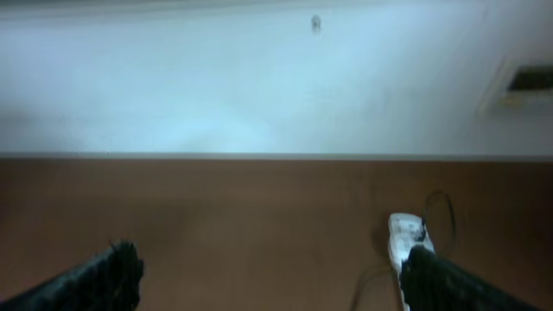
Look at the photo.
**Question:** Give the 3D distance separating the surface at column 464, row 100 and the surface at column 221, row 286. (in centimeters) Leave out the unit.
**Answer:** 61.7

**Question:** how far is it the surface at column 346, row 184 to the surface at column 312, row 14
(in centimeters) Leave out the unit.
**Answer:** 38.5

**Question:** The surface at column 162, row 240: more than 130 cm from the lens or not? Write 1 for yes and 0 for no.
**Answer:** 0

**Question:** I'd like the distance from the camera to the surface at column 144, row 133. (in centimeters) Leave out the unit.
**Answer:** 73.2

**Question:** How far is the surface at column 346, row 184 from me, looking through this camera, in centimeters? Leave out the unit.
**Answer:** 67.8

**Question:** As seen in the photo, which lies farther from the camera: the surface at column 35, row 165 or the surface at column 464, row 100?
**Answer:** surface at column 35, row 165

